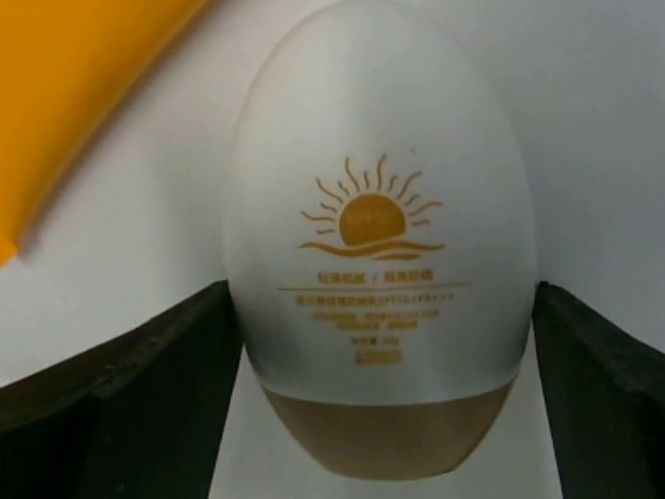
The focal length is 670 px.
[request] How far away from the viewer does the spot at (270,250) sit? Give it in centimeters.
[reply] 12.5 cm.
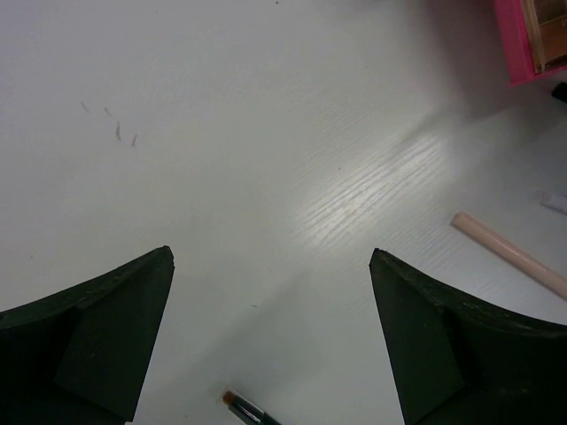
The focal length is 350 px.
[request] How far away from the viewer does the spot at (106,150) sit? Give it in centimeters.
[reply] 30.7 cm.
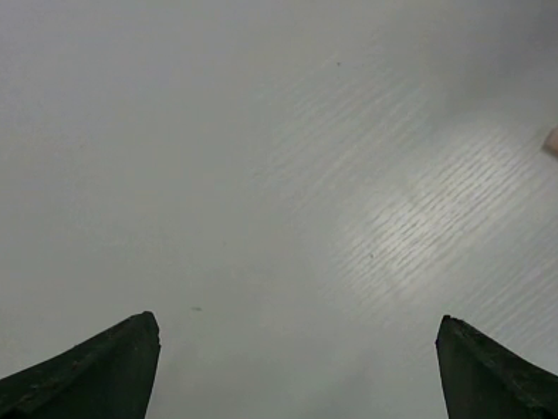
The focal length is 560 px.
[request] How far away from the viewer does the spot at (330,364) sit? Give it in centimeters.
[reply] 25.6 cm.
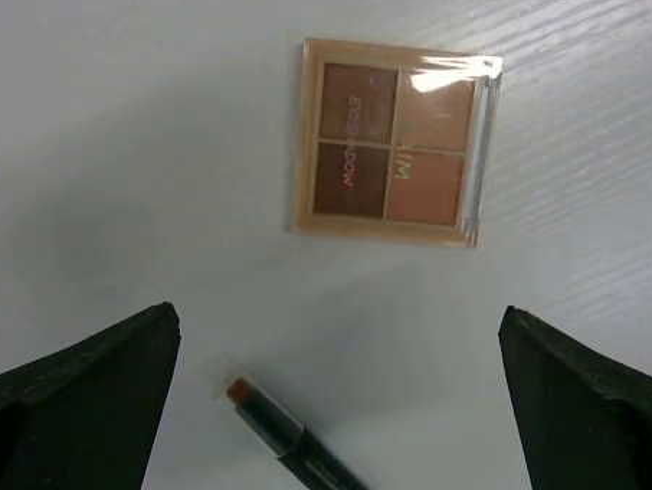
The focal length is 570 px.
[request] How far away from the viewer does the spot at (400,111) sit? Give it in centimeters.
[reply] 19.7 cm.
